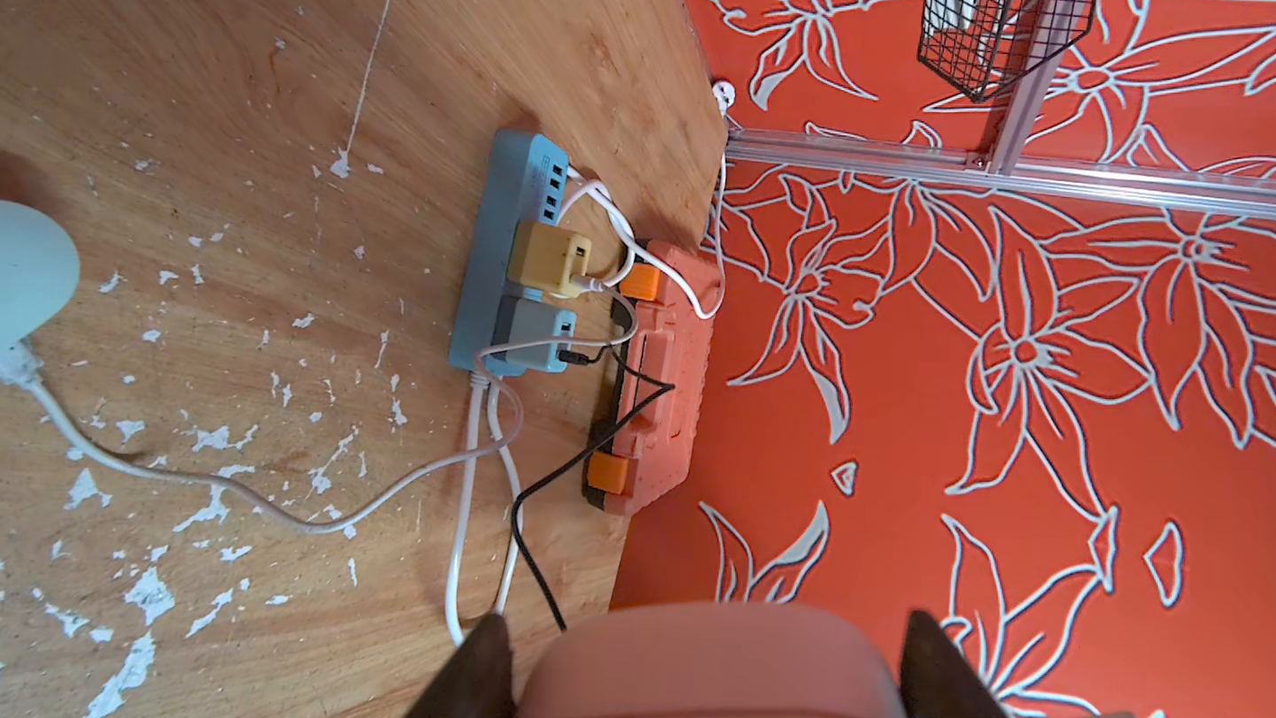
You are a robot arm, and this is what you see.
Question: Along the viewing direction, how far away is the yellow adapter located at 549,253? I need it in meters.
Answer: 0.392 m

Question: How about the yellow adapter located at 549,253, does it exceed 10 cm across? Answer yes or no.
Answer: no

